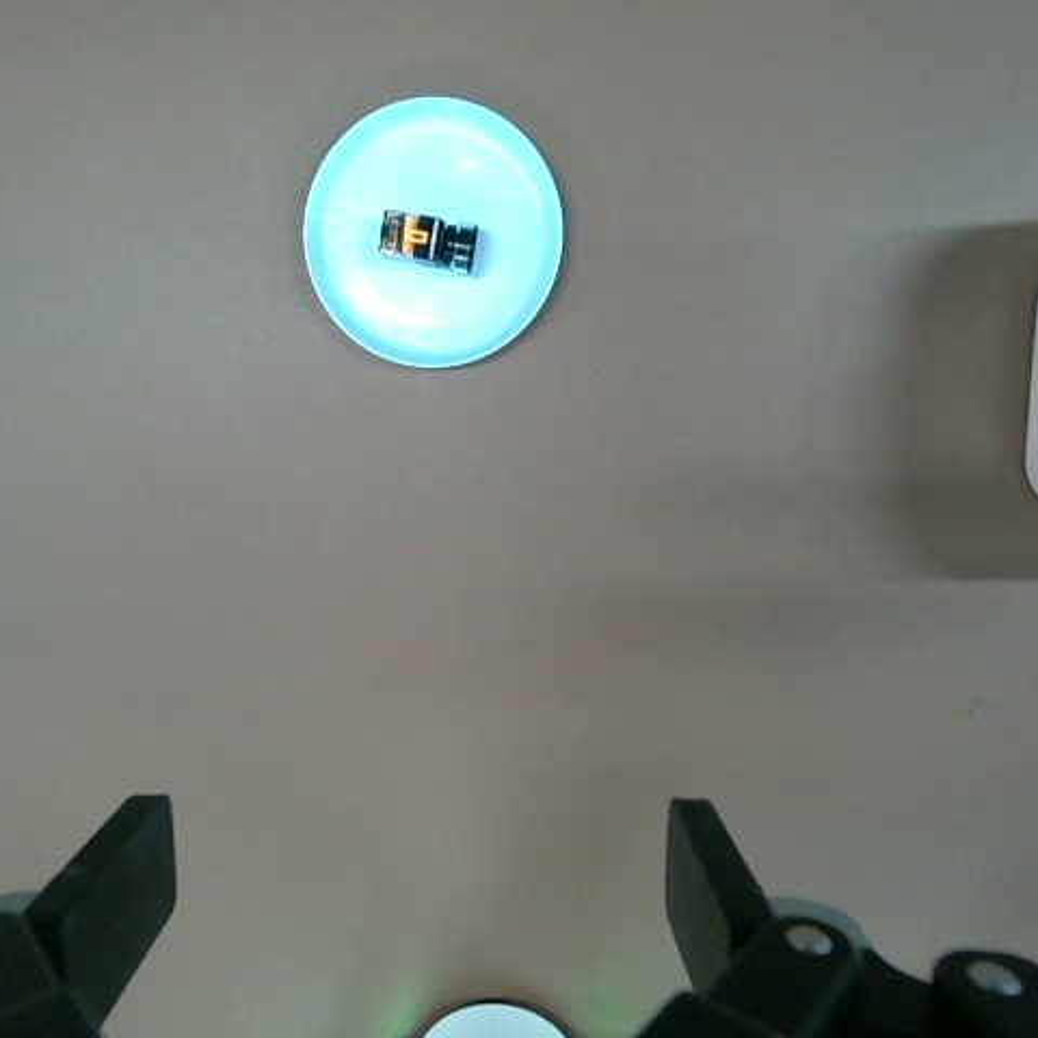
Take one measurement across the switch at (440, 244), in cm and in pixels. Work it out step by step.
Actual size ≈ 6.6 cm
Edges: (382, 231), (474, 252)
Apparent size = √((474 − 382)² + (252 − 231)²) = 94 px
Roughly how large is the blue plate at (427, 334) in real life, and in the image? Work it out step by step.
Actual size ≈ 18.6 cm
Edges: (433, 98), (433, 368)
Apparent size = 368 − 98 = 270 px
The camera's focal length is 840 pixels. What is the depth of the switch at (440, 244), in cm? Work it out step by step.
Depth = focal length × actual size ÷ apparent size = 840 × 6.6 ÷ 94 = 59.0 cm
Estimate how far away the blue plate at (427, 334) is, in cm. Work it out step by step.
Depth = focal length × actual size ÷ apparent size = 840 × 18.6 ÷ 270 = 57.9 cm
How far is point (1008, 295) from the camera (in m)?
0.596
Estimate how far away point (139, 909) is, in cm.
13.5
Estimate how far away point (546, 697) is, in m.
0.667
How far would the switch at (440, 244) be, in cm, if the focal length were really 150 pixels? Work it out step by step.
Depth = focal length × actual size ÷ apparent size = 150 × 6.6 ÷ 94 = 10.5 cm
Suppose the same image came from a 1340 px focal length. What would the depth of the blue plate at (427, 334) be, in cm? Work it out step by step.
Depth = focal length × actual size ÷ apparent size = 1340 × 18.6 ÷ 270 = 92.3 cm
